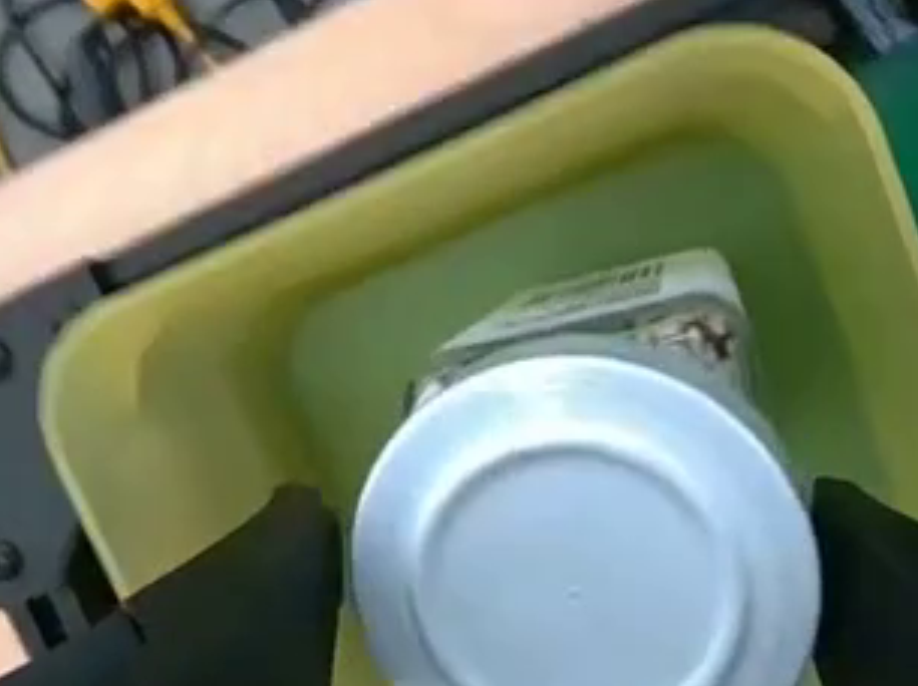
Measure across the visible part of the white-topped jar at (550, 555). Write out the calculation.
True size ≈ 4.3 cm
Opposite edges: (358, 618), (793, 478)
Apparent size = √((793 − 358)² + (618 − 478)²) = 457 px
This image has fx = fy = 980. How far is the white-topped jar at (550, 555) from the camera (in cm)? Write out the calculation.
Distance = focal length × true size / apparent size = 980 × 4.3 / 457 = 9.2 cm
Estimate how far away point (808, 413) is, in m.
0.182
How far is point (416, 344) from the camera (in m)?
0.195
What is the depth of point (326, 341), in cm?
20.0
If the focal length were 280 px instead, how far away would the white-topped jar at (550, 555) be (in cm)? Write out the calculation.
Distance = focal length × true size / apparent size = 280 × 4.3 / 457 = 2.6 cm
